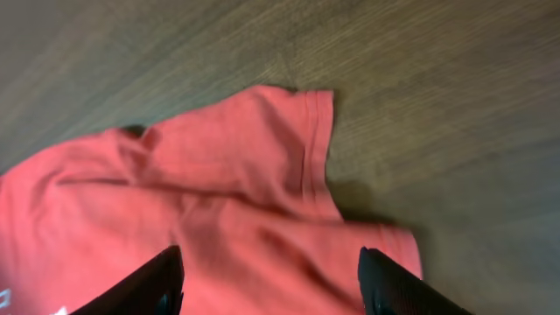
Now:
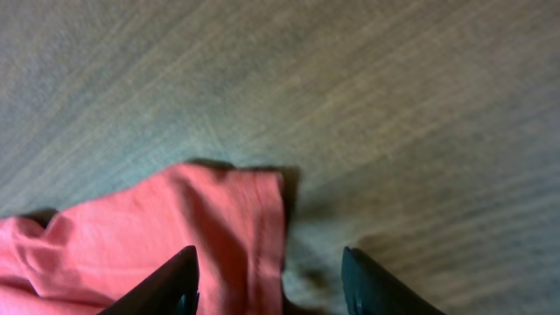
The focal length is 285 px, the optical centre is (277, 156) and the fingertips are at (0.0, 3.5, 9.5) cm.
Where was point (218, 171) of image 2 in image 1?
[288, 91]
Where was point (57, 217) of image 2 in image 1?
[148, 129]
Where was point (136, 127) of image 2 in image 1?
[222, 62]
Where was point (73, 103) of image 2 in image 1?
[167, 44]
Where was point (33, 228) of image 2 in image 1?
[131, 136]
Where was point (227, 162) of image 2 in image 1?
[292, 87]
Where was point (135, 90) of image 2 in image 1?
[222, 35]
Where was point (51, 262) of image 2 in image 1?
[142, 162]
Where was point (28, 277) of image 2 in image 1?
[122, 172]
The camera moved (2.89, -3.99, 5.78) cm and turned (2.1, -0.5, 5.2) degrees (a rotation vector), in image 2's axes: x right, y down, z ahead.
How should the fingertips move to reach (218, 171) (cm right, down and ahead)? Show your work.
Match in image 1: (288, 91)
Lens distortion: small
Without the rotation = (288, 91) rotated by (-2.1, 0.5, -5.2) degrees = (285, 101)
Shift in y = 101 - 171 = -70 px
Pixels from centre = 101 - 156 = -55 px
Depth = (focal length · move down - pixels from centre · move ahead) / shift = (285 · (-3.99) - (-55) · 5.78) / (-70) = (-1137.15 - (-317.9)) / (-70) = -819.25 / (-70) = 11.7 cm
Right of the camera = (x - centre x) · depth / focal length = (218 - 277) · 11.7 / 285 = -2.4 cm
Down from the camera = (y - centre y) · depth / focal length = (171 - 156) · 11.7 / 285 = 0.6 cm
From the fingertips = (right, down, depth) - fingertips = (-2.4, 0.6, 11.7) - (0.0, 3.5, 9.5) = (-2.4, -2.9, 2.2) cm
Between the fingers? no
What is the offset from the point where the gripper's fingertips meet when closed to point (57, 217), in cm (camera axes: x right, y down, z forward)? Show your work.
Match in image 1: (148, 129)
Lens distortion: small
Without the rotation = (148, 129) rotated by (-2.1, 0.5, -5.2) degrees = (150, 151)
Shift in x = 150 - 57 = 93 px
Pixels from centre = 150 - 277 = -127 px
Depth = (focal length · move right - pixels from centre · move ahead) / shift = (285 · 2.89 - (-127) · 5.78) / 93 = (823.65 - (-734.06)) / 93 = 1557.71 / 93 = 16.7 cm
Right of the camera ≈ -13.1 cm
Down from the camera ≈ 3.6 cm
From the fingertips = (right, down, depth) - fingertips = (-13.1, 3.6, 16.7) - (0.0, 3.5, 9.5) = (-13.1, 0.1, 7.2) cm
Between the fingers? no
